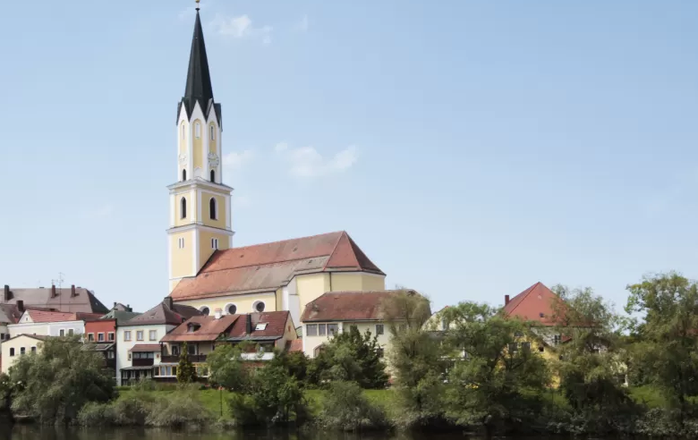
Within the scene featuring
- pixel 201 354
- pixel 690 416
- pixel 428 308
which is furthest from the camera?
pixel 201 354

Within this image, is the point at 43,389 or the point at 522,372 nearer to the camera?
the point at 522,372

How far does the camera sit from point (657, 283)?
45.9 metres

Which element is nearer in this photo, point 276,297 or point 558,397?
point 558,397

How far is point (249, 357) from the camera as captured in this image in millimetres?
66385

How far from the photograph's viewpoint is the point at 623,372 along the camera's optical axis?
4667 cm

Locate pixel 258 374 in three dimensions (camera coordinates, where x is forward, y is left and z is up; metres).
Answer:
(57.00, 5.79, -9.84)

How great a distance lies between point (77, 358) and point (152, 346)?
1242 centimetres

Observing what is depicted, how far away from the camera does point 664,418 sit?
44.7 metres

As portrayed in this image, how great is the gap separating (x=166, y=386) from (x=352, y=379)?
15917 millimetres

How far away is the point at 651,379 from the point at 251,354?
31.4 metres

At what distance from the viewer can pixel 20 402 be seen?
6448 cm

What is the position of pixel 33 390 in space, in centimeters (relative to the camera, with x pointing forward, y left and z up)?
(6393, 2261, -1224)

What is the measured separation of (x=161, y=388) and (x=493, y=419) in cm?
2715

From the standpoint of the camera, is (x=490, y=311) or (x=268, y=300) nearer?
(x=490, y=311)

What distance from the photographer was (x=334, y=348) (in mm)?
60117

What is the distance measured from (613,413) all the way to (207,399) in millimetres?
27122

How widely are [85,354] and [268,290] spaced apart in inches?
782

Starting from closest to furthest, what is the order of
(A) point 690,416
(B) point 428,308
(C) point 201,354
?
(A) point 690,416 < (B) point 428,308 < (C) point 201,354

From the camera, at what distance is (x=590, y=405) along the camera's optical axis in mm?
46905

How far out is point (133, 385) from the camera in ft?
226

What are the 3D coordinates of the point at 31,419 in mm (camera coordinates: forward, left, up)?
(66429, 23626, -14916)

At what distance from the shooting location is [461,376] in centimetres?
4787
